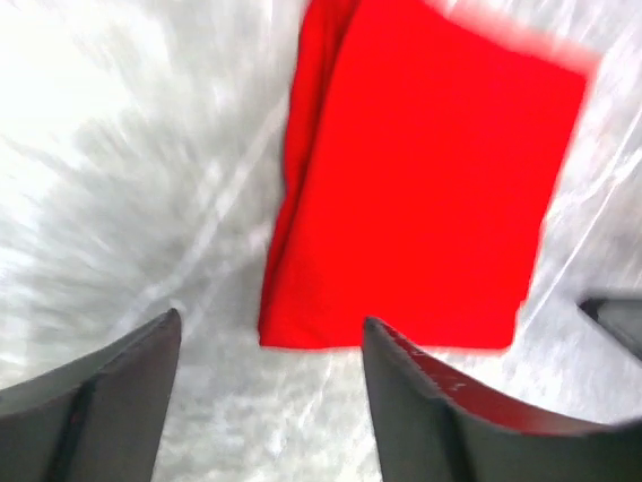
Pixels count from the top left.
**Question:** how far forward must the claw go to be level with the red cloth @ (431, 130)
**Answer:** 5.8 in

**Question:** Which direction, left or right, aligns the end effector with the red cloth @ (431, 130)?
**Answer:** right

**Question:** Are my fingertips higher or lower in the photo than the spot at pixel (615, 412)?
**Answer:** higher

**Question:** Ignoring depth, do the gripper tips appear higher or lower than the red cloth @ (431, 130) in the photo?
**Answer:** lower

